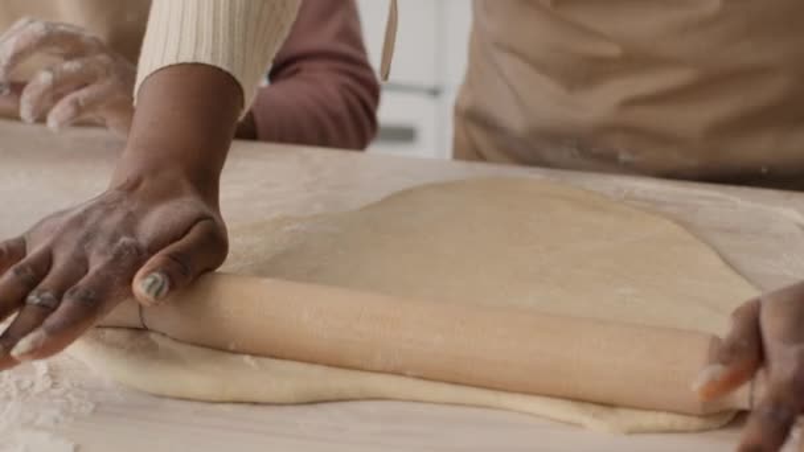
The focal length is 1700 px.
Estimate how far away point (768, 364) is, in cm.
100.7
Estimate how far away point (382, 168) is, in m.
1.477
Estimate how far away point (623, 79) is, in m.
1.439
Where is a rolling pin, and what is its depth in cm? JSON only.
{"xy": [446, 342], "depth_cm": 107.5}
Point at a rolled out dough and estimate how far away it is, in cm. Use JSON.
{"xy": [454, 268], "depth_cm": 121.2}
